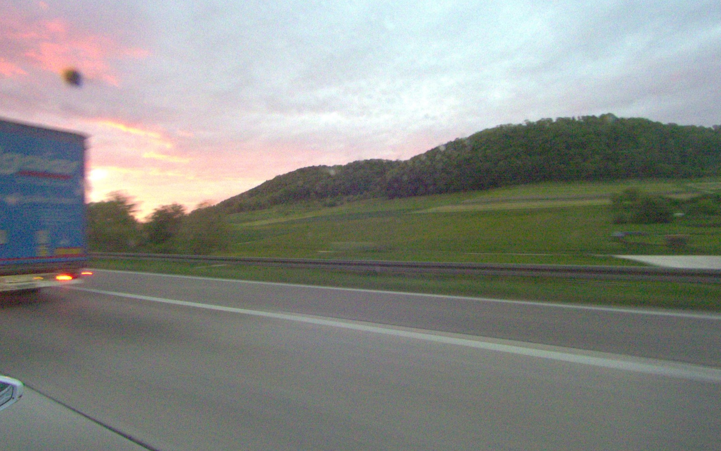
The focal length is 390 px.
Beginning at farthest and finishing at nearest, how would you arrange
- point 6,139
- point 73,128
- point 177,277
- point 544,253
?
point 544,253 > point 177,277 > point 73,128 > point 6,139

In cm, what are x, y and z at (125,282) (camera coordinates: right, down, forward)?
(-764, 179, 1260)

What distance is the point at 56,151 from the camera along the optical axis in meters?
8.40

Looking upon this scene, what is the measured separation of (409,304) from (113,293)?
779 cm

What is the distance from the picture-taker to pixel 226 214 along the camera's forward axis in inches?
2672

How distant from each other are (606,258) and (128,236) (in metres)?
61.8

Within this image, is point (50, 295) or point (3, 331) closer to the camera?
point (3, 331)

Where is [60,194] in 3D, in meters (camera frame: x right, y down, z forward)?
(-6.47, -0.65, 8.41)

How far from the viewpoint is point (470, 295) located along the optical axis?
31.9 feet

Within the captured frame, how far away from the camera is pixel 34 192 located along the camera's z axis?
26.4ft

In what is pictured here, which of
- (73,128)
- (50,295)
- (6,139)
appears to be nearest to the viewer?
(6,139)

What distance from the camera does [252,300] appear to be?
29.2 feet

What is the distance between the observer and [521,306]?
8.03 meters

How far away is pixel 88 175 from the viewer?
8927 mm

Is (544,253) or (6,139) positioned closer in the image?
(6,139)

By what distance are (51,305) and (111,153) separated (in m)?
3.55

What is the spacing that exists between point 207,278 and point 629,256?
6733cm

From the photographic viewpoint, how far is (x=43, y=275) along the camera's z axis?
831 cm

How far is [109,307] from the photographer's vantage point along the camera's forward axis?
27.1 feet

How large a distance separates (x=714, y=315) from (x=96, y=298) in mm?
13165

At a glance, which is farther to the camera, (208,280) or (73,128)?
(208,280)

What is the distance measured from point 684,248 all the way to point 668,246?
2229mm

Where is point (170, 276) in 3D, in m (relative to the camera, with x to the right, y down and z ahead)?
(-7.19, 1.85, 14.62)
